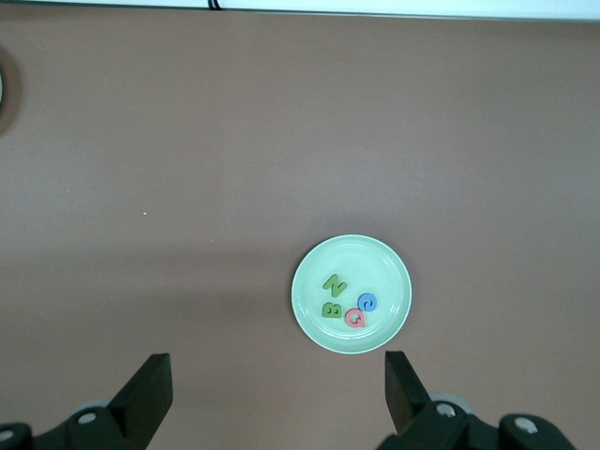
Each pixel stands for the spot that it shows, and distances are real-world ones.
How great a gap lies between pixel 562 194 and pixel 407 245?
0.279 meters

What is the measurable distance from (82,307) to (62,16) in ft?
1.585

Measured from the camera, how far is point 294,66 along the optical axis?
59.9 centimetres

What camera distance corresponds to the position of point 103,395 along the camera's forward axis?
61.9cm

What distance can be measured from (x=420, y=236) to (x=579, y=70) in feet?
1.269

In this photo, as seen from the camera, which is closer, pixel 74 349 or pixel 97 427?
pixel 97 427

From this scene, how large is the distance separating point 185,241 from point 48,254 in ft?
0.767

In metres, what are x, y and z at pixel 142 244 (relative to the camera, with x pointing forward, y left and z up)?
(0.609, 0.268, -0.030)

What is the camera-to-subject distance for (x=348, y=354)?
621 millimetres

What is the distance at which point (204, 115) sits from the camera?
0.601 meters

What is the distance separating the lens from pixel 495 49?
1.977ft

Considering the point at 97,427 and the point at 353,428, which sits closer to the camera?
the point at 97,427

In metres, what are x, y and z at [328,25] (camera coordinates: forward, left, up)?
(0.597, -0.044, 0.333)

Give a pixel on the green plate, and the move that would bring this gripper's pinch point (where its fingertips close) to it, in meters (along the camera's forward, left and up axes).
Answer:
[360,258], offset (0.446, -0.109, 0.006)

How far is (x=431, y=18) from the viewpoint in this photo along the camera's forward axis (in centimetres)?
59.9

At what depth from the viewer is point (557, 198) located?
614 mm

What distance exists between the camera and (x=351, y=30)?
59.8cm
